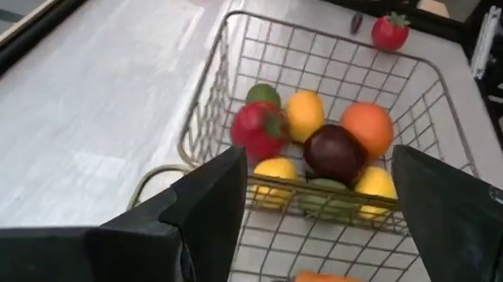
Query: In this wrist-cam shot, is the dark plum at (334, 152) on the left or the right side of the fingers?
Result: Right.
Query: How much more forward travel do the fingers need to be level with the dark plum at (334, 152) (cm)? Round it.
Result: 24 cm.
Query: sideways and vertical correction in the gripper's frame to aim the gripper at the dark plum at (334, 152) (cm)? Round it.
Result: Right 4 cm; down 13 cm.
